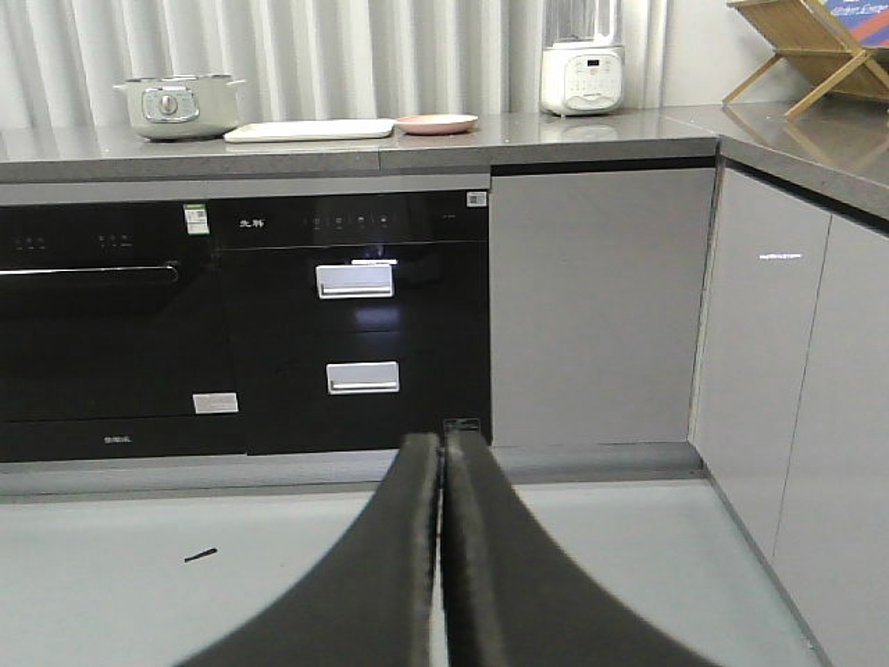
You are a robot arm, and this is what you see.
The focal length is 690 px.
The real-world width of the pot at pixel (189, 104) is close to 0.14 meters.
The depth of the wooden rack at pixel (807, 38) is 1.58 meters.
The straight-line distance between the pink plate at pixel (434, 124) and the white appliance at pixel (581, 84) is 0.43 meters.
